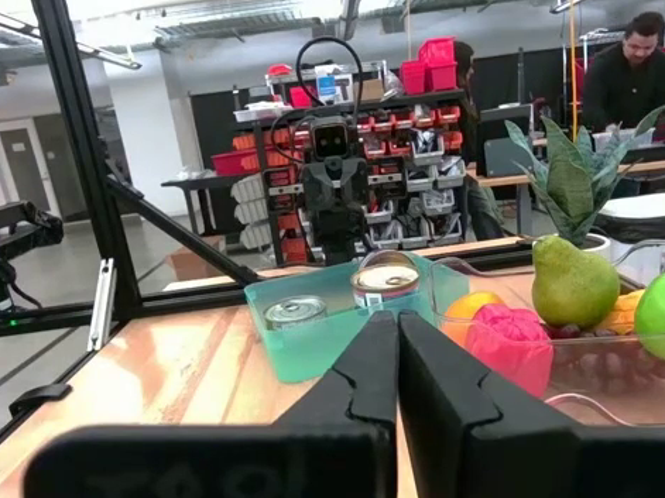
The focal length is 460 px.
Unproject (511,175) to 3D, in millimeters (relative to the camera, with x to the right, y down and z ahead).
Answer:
(863, -353, 2177)

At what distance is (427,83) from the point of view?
216.5 centimetres

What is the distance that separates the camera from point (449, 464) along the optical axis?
65 mm

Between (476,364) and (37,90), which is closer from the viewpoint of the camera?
(476,364)

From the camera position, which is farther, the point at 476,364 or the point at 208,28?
the point at 208,28

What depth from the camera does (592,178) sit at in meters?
0.531

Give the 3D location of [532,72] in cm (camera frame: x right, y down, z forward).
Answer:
(171.5, -150.8, 385.8)

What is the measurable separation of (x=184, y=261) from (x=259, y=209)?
0.882 m

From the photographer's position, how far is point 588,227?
0.571 m

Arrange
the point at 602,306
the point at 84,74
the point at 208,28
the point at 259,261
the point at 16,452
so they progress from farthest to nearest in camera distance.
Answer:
the point at 208,28 → the point at 259,261 → the point at 84,74 → the point at 16,452 → the point at 602,306

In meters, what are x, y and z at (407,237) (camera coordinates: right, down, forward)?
(0.384, -0.058, 2.341)

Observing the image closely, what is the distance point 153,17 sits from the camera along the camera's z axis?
4.441m

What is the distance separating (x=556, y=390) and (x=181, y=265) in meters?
3.231

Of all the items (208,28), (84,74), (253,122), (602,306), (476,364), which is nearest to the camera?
(476,364)

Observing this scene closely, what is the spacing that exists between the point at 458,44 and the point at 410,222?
34.47 inches

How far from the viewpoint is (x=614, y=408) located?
370 millimetres

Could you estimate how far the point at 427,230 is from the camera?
91.68 inches

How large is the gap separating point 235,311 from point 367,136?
64.66 inches

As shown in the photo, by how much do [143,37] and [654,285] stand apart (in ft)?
16.867

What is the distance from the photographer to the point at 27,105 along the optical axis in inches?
180.19

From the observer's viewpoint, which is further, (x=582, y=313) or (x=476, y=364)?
(x=582, y=313)

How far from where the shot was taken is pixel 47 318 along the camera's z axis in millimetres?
794

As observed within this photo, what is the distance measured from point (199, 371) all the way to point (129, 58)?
494.7cm
